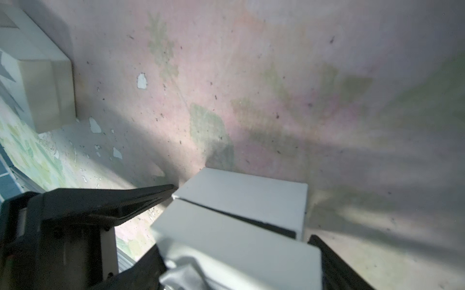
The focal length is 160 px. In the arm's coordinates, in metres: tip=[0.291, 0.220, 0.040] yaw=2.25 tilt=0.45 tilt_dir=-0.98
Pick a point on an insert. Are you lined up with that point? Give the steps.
Insert: pixel (238, 246)
Where the gripper would land: (253, 208)
Error right in the picture ≈ 0.011 m (measured in the arm's xy plane; from this camera angle, the point appears left of the landing spot)
Error up in the picture ≈ 0.026 m (measured in the arm's xy plane; from this camera angle, the point appears below the landing spot)
Picture right, in the arm's axes = (cos(yaw), sin(yaw)) = (cos(2.25), sin(2.25)) = (-0.628, 0.778)
Picture up, in the arm's axes = (-sin(yaw), cos(yaw)) = (-0.778, -0.628)
Move = error right · picture right + error up · picture up = 0.011 · (-0.628, 0.778) + 0.026 · (-0.778, -0.628) = (-0.027, -0.008) m
Goal = tip + move = (0.291, 0.220) + (-0.027, -0.008) = (0.264, 0.212) m
Distance to move = √((-0.027)² + (-0.008)²) = 0.028 m
Lined up (within 0.02 m)? 0.028 ≥ 0.02, so no
